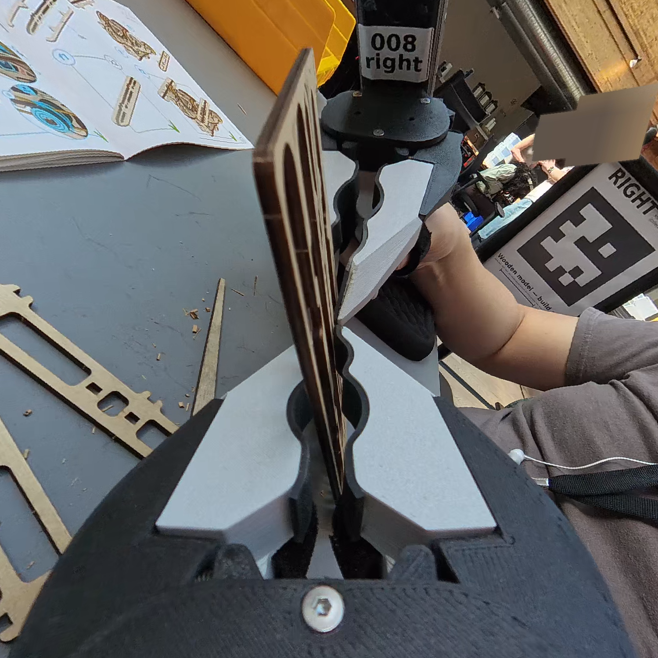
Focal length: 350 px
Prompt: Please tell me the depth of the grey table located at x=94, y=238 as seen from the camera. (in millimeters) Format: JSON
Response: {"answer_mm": 166}

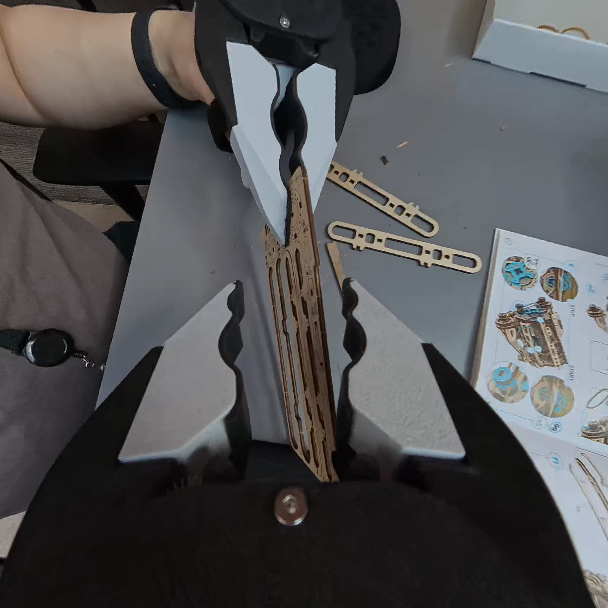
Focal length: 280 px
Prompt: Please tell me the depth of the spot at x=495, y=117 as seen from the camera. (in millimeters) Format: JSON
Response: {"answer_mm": 277}

